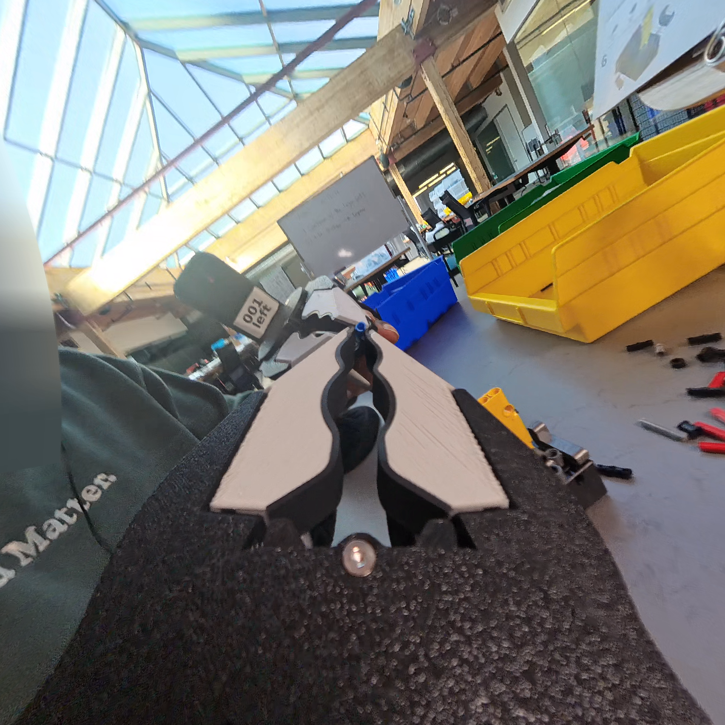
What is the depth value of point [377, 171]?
Approx. 2360 mm

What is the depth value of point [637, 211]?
Approx. 244 mm

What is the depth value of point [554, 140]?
Approx. 4809 mm

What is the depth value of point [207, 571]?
Approx. 50 mm

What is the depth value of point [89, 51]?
Approx. 3836 mm

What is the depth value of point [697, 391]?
Approx. 184 mm

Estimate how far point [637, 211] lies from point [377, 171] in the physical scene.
Approx. 2519 mm

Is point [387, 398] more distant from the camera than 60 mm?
Yes

